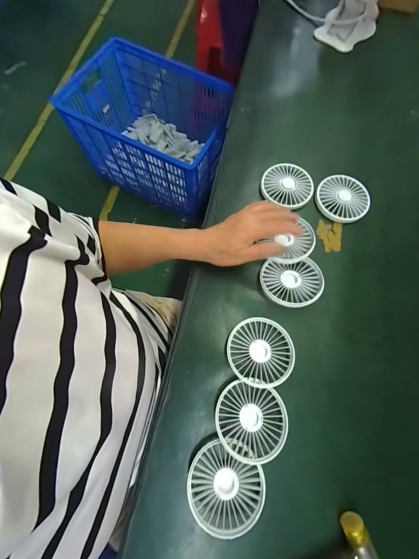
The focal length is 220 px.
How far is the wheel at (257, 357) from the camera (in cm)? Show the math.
Edges: (261, 317), (261, 388)
True size ≈ 9.8 cm
Apparent size = 388 - 317 = 71 px
Depth = focal length * true size / apparent size = 220 * 9.8 / 71 = 30.4 cm
